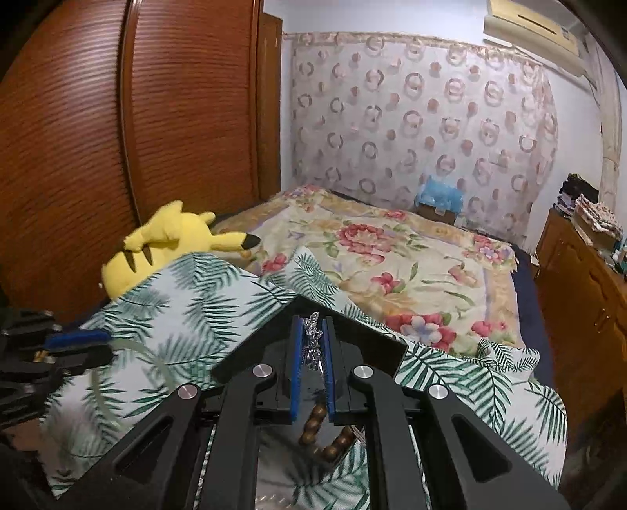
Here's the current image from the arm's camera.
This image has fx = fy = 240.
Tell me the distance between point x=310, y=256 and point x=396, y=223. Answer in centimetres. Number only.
63.6

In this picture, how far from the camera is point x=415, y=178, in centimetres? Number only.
173.4

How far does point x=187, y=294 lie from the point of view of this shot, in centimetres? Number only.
33.4

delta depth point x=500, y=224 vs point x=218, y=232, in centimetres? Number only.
54.8

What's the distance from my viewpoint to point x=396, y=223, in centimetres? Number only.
117.9

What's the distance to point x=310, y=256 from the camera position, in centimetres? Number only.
75.5

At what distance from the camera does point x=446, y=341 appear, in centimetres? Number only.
56.4

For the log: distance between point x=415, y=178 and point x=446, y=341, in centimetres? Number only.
155.3

